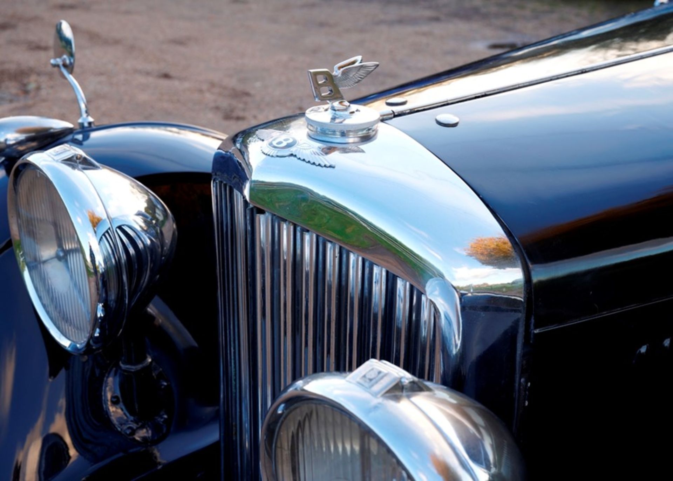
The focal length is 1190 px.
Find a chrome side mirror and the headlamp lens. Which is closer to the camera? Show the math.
Chrome side mirror: pixel (68, 66), depth ~ 196.7 cm
Headlamp lens: pixel (54, 256), depth ~ 155.7 cm
Compare the depths: 155.7 < 196.7
Answer: headlamp lens
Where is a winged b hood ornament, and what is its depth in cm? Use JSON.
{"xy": [337, 107], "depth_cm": 144.2}
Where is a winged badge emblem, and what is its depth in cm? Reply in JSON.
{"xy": [300, 147], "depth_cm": 142.6}
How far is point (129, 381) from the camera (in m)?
1.646
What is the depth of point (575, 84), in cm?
155.2
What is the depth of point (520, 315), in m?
1.264
